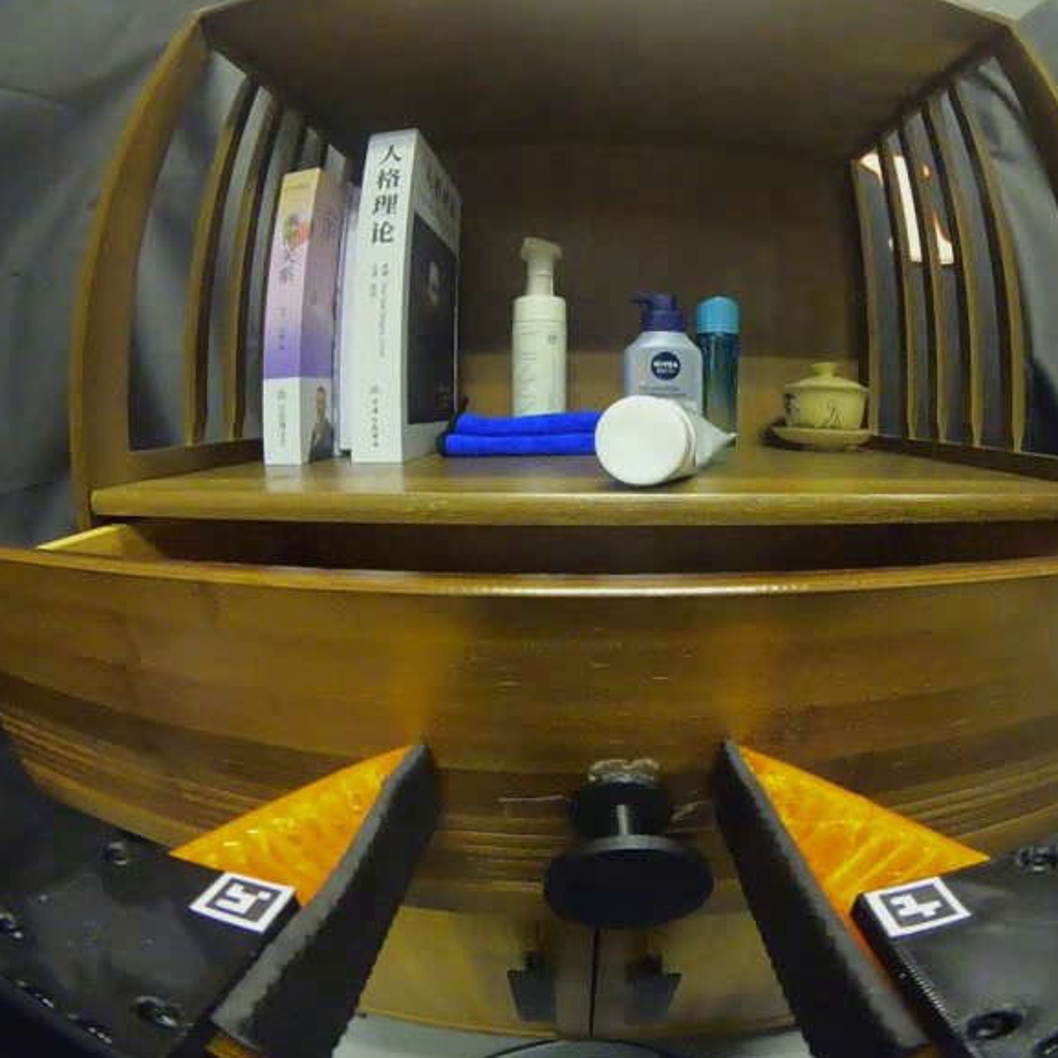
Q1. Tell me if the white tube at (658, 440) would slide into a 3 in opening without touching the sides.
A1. Yes

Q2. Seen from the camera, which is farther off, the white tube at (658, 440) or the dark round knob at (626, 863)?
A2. The white tube

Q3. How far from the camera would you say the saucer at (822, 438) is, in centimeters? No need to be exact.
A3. 46 cm

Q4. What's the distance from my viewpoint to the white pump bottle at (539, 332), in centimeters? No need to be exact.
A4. 44 cm

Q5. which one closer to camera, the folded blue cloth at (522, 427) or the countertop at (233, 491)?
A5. The countertop

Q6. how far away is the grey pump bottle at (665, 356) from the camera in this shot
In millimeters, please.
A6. 436 mm

